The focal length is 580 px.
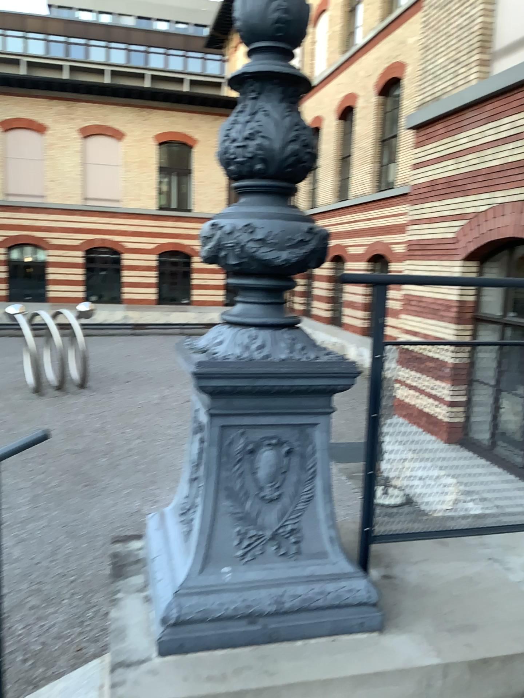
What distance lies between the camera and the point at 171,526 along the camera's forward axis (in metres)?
1.68

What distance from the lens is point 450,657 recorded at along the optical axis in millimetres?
1579

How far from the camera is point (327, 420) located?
1707 millimetres

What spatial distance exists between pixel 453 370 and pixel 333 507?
606 millimetres

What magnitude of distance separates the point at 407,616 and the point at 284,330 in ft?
3.04

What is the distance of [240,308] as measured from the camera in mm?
1699

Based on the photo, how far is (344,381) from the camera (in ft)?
5.29

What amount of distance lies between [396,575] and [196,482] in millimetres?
796

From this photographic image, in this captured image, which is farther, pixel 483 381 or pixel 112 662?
pixel 483 381

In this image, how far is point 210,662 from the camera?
148cm

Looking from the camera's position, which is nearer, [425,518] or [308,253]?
[308,253]

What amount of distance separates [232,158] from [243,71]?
0.79 ft

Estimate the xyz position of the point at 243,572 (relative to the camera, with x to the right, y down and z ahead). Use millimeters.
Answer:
(-49, 636, 1591)

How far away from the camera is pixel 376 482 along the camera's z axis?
193 centimetres

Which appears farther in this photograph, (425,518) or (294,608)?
(425,518)

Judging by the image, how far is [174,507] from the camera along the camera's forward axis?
5.60 ft

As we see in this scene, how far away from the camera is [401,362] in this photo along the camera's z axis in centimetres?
189

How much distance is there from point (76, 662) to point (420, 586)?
121 centimetres

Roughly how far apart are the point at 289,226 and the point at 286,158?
0.18 m

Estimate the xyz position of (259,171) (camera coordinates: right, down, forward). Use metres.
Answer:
(0.00, -0.46, 1.58)

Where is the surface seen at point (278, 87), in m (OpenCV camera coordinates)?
(0.05, -0.69, 1.57)
